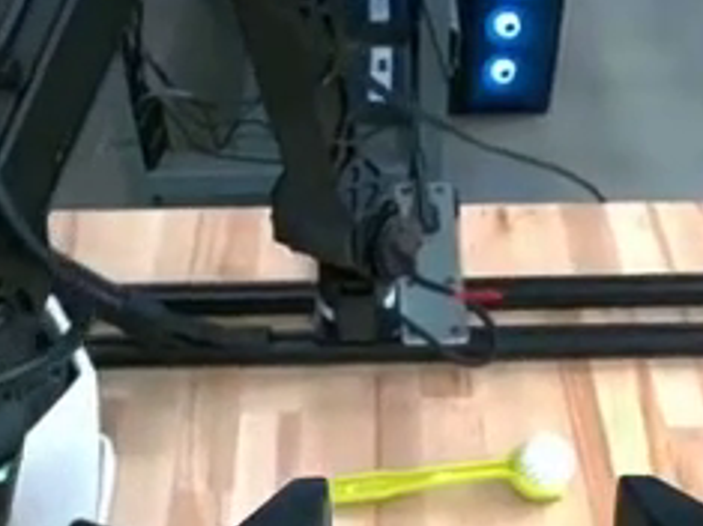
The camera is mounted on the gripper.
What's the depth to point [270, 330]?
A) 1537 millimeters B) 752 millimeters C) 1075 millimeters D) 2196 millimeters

B

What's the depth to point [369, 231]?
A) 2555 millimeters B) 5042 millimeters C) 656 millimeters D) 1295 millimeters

C

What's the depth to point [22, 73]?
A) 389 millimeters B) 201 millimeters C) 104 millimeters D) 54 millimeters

A

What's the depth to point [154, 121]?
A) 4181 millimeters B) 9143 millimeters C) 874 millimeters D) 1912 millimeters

D

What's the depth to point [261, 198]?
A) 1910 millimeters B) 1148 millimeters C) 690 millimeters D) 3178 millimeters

A

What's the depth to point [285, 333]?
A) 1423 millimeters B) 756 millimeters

B

